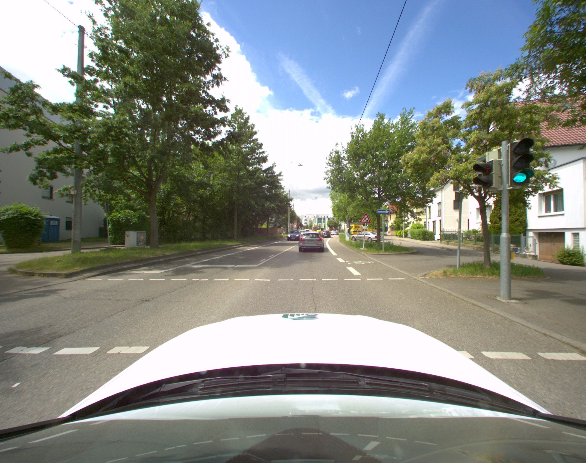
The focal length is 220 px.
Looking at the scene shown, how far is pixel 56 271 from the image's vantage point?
296 inches

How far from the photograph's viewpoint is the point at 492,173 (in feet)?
15.6

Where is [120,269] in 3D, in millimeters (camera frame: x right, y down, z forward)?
(-7008, 1531, 8702)

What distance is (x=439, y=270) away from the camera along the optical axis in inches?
298

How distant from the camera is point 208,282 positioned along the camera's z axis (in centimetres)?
671

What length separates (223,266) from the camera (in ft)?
31.6

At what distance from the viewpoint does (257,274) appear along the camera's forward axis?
7.66m

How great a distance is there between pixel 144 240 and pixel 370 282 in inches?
600

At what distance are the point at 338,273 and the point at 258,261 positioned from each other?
462 cm

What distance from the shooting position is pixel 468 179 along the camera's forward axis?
6.66 m

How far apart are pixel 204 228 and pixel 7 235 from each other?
1523cm

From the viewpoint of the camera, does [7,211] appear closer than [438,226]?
Yes

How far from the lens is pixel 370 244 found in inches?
669

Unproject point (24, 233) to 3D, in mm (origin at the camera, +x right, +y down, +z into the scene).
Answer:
(-16946, 196, 13657)

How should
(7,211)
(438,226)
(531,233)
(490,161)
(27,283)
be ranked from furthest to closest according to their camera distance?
(438,226), (531,233), (7,211), (27,283), (490,161)

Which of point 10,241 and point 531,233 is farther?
point 531,233

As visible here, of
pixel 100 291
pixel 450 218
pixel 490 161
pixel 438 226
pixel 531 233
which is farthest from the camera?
pixel 438 226

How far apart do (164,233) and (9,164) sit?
35.7ft

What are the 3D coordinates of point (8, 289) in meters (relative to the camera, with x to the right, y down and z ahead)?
(-7.78, 1.57, 5.91)

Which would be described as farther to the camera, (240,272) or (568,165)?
(568,165)

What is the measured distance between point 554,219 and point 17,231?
33.6 metres

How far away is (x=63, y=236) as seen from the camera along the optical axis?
21089 millimetres

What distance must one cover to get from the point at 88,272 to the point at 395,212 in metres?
17.6
